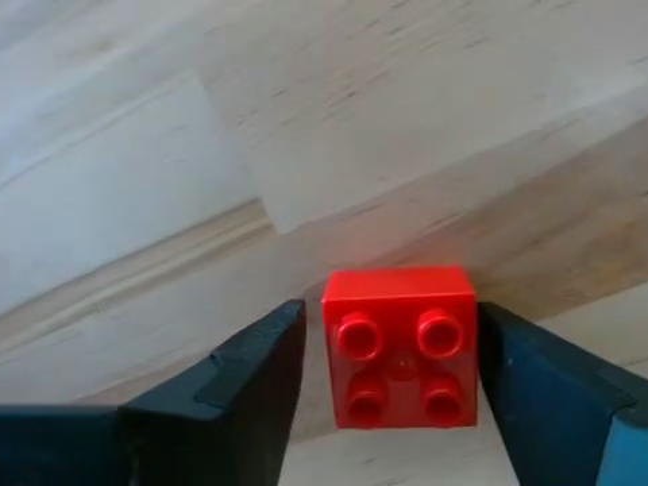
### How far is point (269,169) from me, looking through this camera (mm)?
Around 102 millimeters.

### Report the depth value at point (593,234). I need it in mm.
Around 94 millimeters.

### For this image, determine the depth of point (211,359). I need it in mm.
Around 74 millimeters.

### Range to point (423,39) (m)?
Around 0.090 meters.

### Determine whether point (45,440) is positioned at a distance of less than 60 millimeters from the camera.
Yes.

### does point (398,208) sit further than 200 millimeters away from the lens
No.

